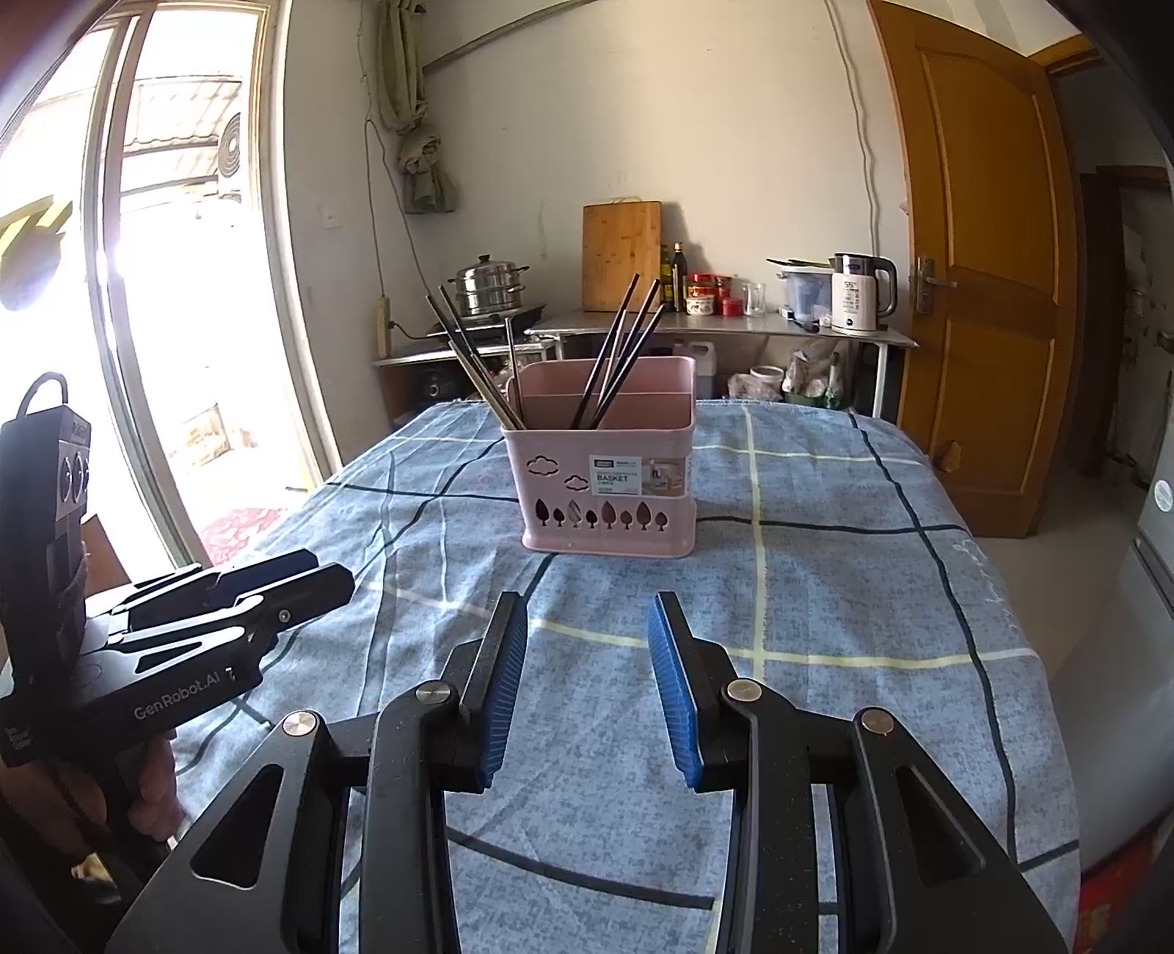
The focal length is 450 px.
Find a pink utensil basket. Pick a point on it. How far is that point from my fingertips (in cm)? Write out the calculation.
Where the fingertips would meet: at (588, 617), depth ≈ 12.9 cm
Pink utensil basket: at (609, 492), depth ≈ 34.7 cm
Forward = object depth − fingertip depth = 34.7 − 12.9 = 21.8 cm
Right of the fingertips ≈ 1.8 cm
Down from the fingertips ≈ -3.7 cm
Straight-line distance = √(forward² + right² + down²) = √(21.8² + 1.8² + (-3.7)²) = 22.2 cm
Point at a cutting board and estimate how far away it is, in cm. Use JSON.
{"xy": [621, 233], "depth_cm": 148.8}
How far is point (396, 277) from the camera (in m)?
1.55
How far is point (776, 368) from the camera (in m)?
1.56
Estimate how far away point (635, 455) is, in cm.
32.4
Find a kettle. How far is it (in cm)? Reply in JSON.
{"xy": [853, 273], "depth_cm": 99.2}
